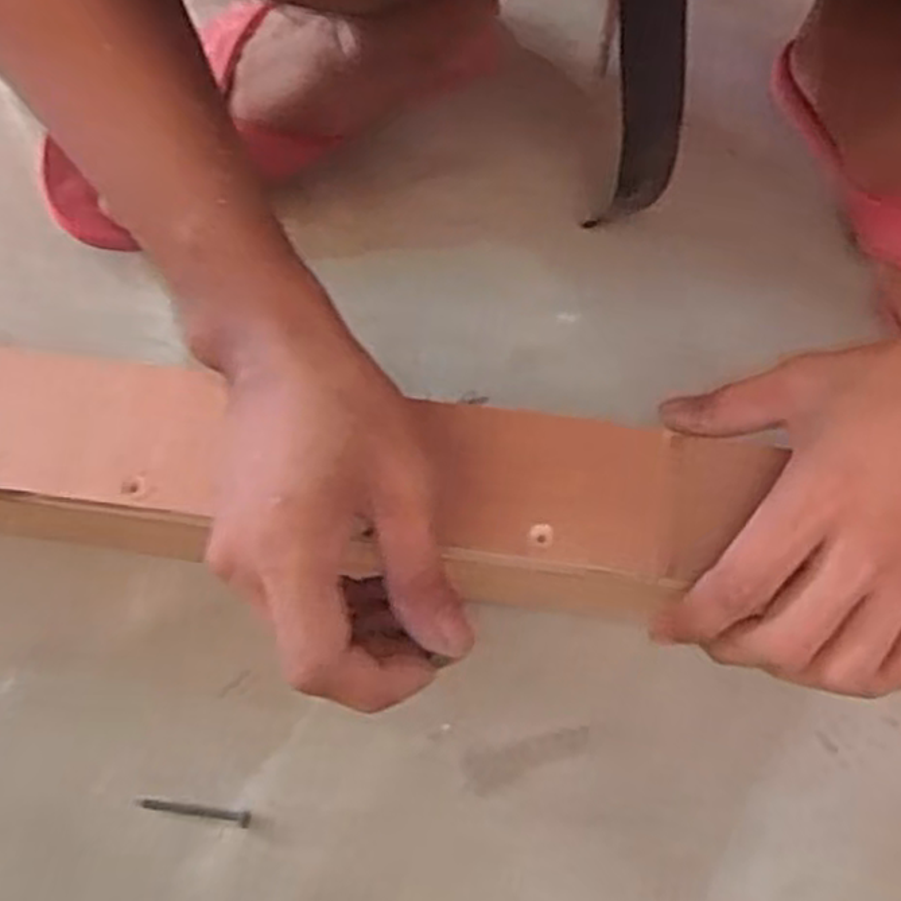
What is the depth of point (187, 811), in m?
0.393
